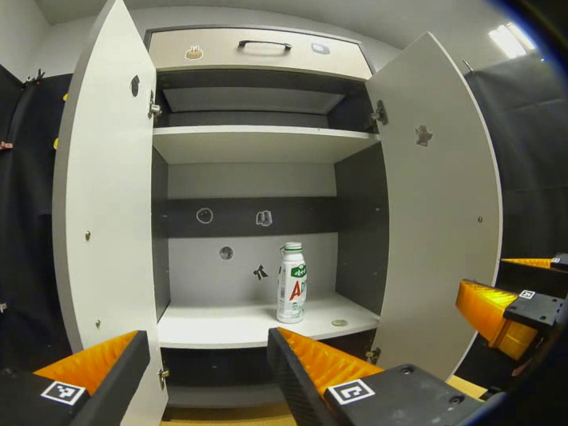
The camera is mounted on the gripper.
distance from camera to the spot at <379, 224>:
558 mm.
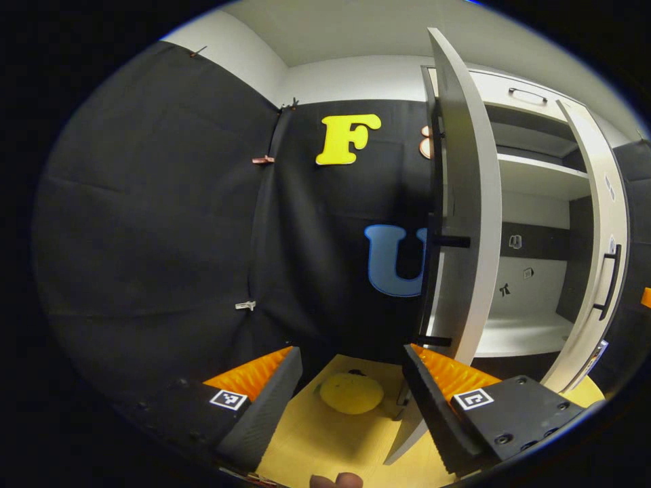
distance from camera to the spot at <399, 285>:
830 mm.
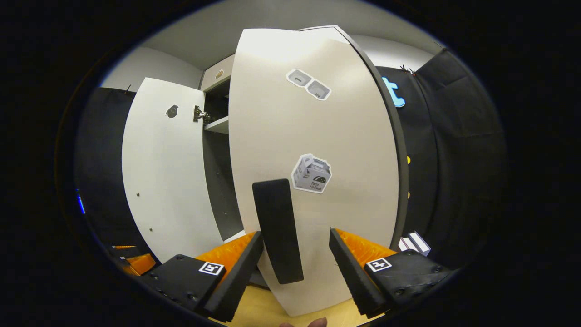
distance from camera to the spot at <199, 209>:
324 mm.
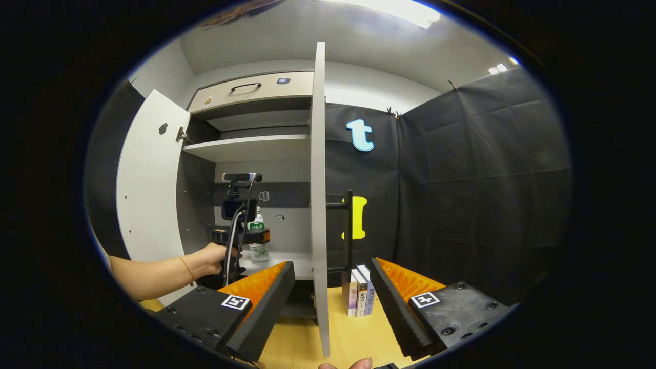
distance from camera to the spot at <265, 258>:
472 mm.
